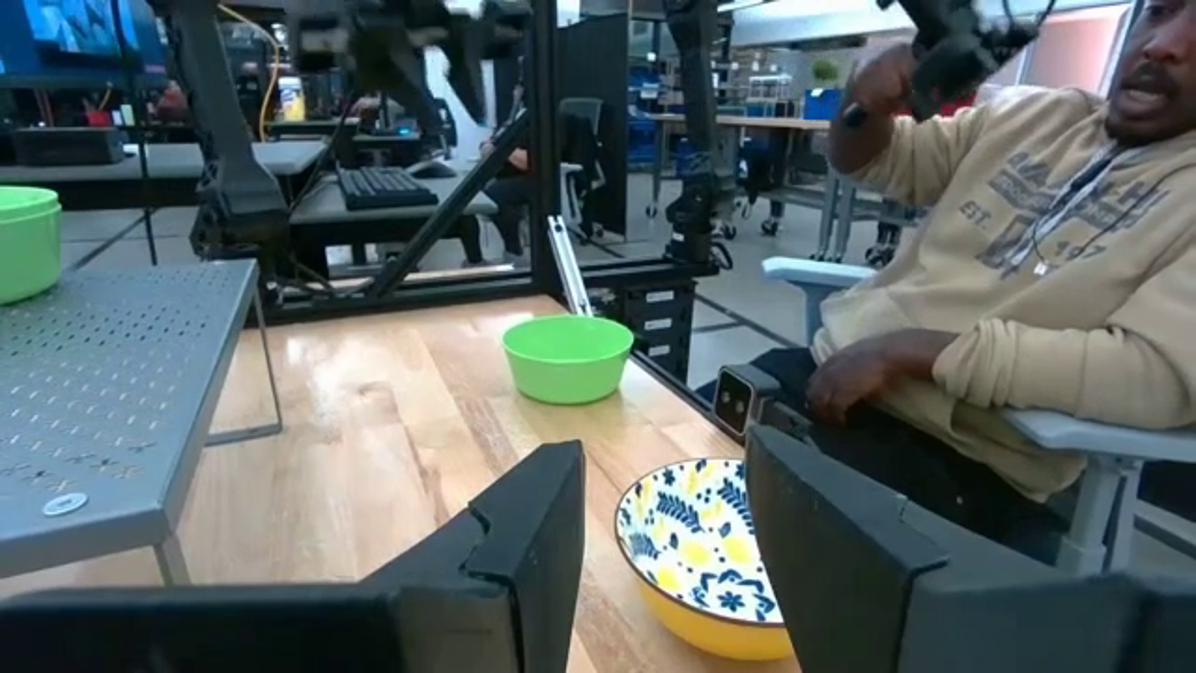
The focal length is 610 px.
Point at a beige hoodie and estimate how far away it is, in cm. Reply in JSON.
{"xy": [1077, 329], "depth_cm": 50.3}
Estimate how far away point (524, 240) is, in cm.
84.5
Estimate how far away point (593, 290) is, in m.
0.865
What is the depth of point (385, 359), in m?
0.610
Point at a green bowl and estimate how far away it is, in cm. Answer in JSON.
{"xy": [591, 337], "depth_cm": 59.0}
